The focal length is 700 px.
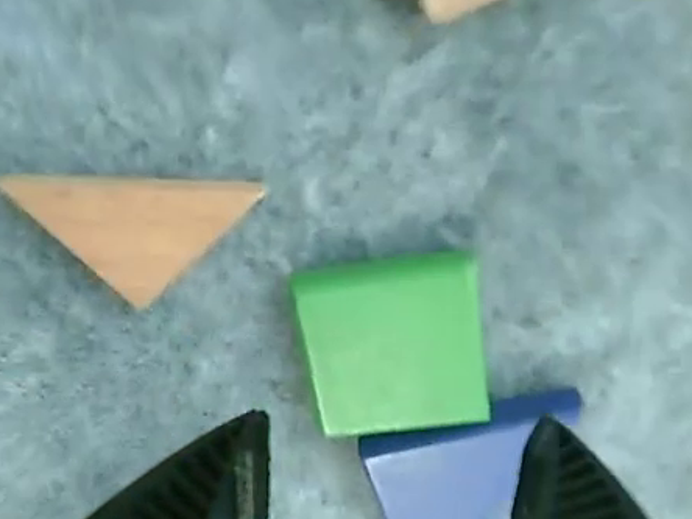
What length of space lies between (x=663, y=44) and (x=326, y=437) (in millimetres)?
93

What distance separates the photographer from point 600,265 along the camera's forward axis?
0.450ft

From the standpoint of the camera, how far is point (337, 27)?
0.396 feet

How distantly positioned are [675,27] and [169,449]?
0.422ft

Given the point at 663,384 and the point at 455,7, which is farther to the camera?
the point at 663,384

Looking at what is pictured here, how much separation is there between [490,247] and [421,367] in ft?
0.087

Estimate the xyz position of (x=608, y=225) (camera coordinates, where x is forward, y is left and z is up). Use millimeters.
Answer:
(134, -49, 6)

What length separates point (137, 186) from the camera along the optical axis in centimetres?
12.3

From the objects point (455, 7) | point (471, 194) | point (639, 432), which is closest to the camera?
point (455, 7)

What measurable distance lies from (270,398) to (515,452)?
52mm

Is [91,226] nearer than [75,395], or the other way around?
[91,226]

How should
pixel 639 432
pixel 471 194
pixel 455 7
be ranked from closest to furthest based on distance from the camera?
pixel 455 7
pixel 471 194
pixel 639 432

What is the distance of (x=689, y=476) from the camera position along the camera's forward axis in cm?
15.7

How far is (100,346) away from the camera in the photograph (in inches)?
5.71

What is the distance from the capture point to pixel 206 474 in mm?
104

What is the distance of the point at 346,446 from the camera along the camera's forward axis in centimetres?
15.5

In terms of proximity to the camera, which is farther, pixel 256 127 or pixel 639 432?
pixel 639 432

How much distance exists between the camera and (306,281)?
132mm

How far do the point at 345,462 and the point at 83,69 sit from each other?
97mm

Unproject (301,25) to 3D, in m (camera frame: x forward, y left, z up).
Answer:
(0.120, 0.008, 0.039)

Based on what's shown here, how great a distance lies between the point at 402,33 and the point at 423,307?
4.8 cm

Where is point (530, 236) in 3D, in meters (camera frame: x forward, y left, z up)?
(0.135, -0.035, 0.004)

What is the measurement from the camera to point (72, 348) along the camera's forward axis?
0.477 feet
